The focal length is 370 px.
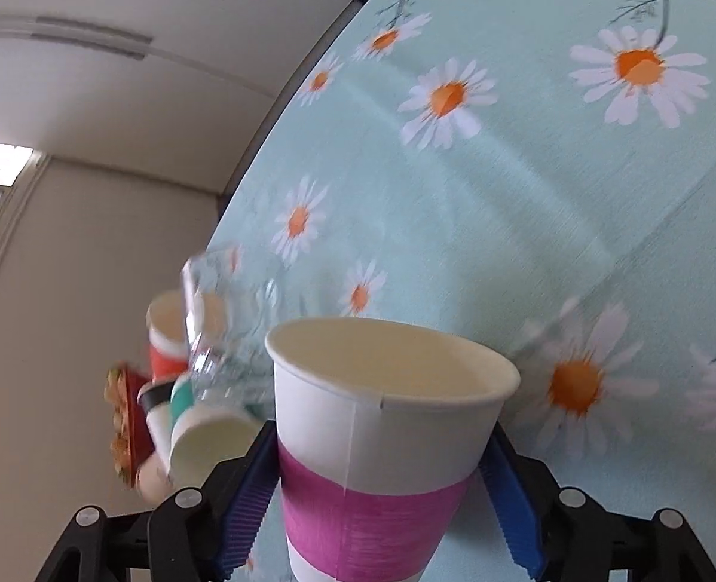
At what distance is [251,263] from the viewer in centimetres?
29.7

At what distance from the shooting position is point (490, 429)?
0.084 metres

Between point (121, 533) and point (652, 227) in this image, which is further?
point (652, 227)

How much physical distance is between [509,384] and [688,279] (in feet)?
0.234

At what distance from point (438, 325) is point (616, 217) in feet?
0.278

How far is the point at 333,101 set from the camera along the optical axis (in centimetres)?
24.9

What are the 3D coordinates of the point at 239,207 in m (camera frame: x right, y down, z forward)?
(-0.116, -0.084, 0.343)

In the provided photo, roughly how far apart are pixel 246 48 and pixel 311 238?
127.4 centimetres

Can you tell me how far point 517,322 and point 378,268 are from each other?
0.261 feet

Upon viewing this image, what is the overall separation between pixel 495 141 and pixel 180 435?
23.3 cm

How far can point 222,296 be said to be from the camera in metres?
0.194

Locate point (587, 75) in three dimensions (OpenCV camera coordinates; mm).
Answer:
(92, -94, 112)

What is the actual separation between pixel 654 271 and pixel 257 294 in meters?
0.193

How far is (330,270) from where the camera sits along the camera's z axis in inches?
8.43

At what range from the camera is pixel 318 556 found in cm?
8.7

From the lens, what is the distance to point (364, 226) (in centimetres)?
19.9

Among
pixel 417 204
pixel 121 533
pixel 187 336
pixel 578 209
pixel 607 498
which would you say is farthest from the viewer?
pixel 187 336

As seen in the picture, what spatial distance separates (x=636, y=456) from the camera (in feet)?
0.269

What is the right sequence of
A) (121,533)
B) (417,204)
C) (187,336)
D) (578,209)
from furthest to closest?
(187,336) → (417,204) → (578,209) → (121,533)

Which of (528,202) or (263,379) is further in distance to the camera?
(263,379)

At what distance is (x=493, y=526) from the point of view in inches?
4.45

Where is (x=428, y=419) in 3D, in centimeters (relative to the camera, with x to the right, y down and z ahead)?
(1.4, 2.6, 7.0)

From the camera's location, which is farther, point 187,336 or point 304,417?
point 187,336
